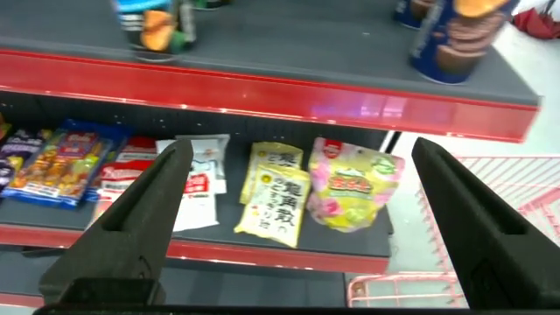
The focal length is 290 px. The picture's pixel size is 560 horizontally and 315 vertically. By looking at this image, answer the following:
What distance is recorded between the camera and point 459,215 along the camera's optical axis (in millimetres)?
93

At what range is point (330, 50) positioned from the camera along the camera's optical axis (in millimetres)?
326

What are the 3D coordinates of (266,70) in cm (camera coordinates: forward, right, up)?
(28.5, -1.0, 8.9)

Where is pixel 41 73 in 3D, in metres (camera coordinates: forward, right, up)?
(0.286, -0.232, 0.086)

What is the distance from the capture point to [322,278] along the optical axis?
3.150 ft

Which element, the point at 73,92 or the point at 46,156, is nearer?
the point at 73,92

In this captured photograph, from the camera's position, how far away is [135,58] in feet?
0.918

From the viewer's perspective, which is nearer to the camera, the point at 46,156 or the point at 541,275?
the point at 541,275

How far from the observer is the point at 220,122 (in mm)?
737

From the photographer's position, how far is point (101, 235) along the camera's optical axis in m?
0.075

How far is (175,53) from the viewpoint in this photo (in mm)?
281

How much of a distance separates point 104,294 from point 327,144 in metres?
0.513

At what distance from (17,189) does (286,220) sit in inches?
22.61

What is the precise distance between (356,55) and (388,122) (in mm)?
85

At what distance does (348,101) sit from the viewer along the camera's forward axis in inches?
11.49

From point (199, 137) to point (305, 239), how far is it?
1.165 ft

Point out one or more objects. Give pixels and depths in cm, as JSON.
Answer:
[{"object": "navy can", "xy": [455, 35], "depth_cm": 26.4}]

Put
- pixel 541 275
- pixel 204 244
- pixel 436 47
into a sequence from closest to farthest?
pixel 541 275 → pixel 436 47 → pixel 204 244
